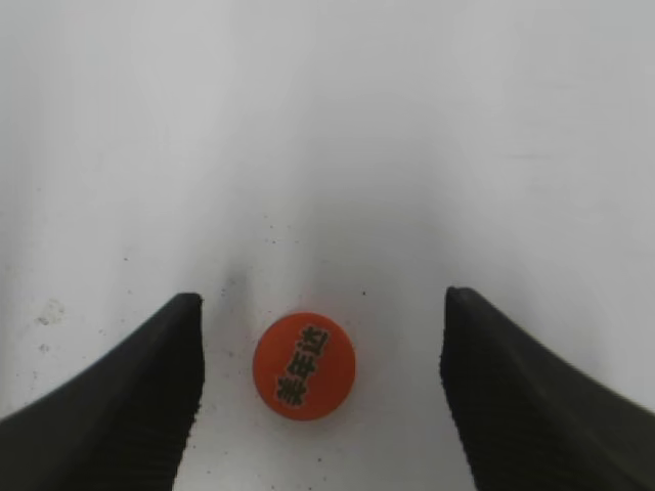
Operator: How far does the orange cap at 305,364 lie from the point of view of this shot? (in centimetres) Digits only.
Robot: 13.7
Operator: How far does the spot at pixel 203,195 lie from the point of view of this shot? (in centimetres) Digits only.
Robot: 16.0
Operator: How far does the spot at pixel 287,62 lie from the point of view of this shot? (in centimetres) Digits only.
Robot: 17.2
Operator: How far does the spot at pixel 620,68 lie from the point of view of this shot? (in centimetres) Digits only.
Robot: 17.1
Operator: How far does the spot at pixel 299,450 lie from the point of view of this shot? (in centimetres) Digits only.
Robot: 14.0
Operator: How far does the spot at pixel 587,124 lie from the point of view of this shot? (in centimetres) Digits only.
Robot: 16.6
